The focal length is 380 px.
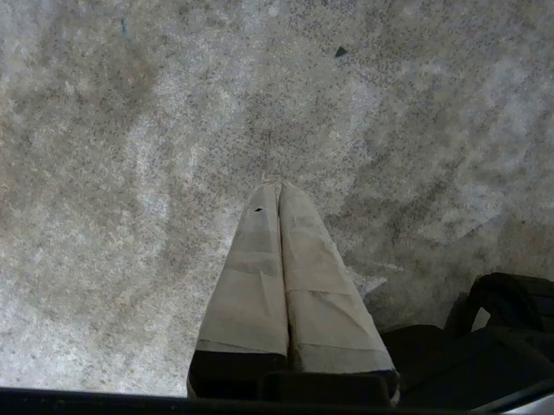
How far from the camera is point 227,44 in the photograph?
1.393 feet

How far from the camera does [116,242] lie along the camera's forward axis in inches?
18.79

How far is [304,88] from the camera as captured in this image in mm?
444

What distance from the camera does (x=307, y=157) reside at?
0.466 metres

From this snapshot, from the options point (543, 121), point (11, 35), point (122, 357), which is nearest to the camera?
point (11, 35)

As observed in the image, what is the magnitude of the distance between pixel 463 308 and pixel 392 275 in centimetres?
10.8

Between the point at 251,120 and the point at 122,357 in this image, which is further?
the point at 122,357

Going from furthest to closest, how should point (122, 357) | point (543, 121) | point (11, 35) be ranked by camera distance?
point (122, 357)
point (543, 121)
point (11, 35)

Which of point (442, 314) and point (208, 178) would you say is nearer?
point (208, 178)

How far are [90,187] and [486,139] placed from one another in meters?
0.490

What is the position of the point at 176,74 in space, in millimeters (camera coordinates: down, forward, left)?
(-156, 429, 118)

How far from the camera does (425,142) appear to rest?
47.0 centimetres

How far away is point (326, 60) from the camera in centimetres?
43.7

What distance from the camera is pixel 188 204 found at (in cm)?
47.1

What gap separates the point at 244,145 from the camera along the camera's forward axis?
45.7 cm

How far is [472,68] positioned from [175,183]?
0.373 metres

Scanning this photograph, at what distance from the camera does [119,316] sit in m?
0.506

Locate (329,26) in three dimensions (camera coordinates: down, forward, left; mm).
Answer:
(-203, 427, -57)

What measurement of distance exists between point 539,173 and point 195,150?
42.3 centimetres

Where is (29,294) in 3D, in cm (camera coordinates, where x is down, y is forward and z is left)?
(12.3, 49.0, 34.8)

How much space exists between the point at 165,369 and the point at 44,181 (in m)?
0.314

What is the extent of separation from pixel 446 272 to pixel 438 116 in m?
0.207
